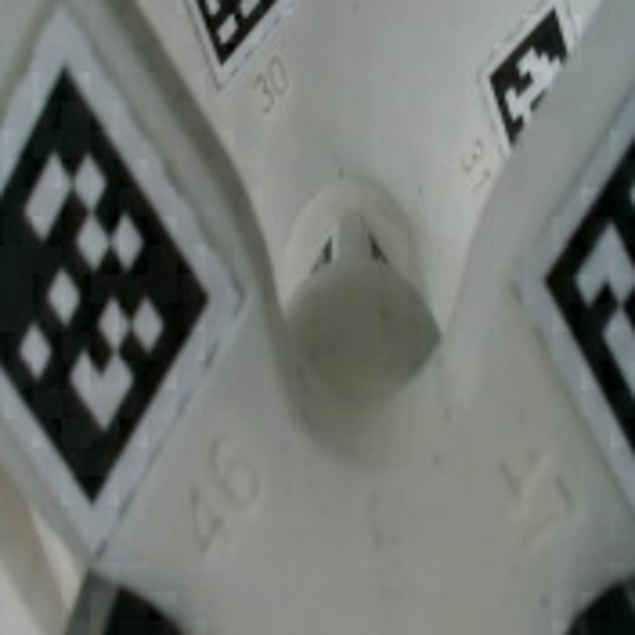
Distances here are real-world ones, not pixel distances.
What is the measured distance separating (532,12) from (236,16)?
0.07 metres

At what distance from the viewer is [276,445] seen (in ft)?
0.18

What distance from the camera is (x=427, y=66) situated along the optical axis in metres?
0.13

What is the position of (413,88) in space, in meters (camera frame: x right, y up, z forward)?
(0.023, 0.031, 0.135)

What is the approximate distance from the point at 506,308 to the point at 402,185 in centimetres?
9.0

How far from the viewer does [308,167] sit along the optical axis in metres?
0.14

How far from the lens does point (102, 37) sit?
47 millimetres

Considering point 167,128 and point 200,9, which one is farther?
point 200,9

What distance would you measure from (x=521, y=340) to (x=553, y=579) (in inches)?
0.63

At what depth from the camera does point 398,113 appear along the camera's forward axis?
0.14 meters

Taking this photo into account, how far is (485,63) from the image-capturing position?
0.438 feet

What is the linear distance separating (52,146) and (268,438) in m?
0.02

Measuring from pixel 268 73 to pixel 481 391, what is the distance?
0.307 feet

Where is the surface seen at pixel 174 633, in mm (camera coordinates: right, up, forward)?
(-15, -19, 60)

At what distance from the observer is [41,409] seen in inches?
2.12

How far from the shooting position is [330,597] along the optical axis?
60 mm

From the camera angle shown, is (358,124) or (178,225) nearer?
(178,225)

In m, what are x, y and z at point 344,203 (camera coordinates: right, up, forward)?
(0.006, 0.015, 0.133)

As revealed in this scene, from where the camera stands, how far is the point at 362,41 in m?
0.13

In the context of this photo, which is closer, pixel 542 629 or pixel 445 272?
pixel 542 629

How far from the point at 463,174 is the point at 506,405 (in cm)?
8.9
